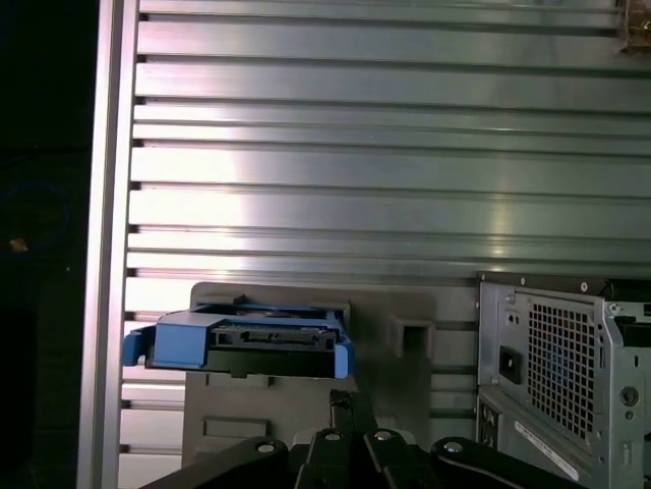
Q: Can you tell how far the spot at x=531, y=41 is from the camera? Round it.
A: About 37 cm
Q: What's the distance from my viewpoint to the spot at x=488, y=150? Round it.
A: About 37 cm
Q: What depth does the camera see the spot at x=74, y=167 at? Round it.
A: About 119 cm
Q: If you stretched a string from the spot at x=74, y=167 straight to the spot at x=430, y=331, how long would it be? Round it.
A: About 125 cm
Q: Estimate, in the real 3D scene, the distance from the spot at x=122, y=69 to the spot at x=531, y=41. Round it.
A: About 38 cm
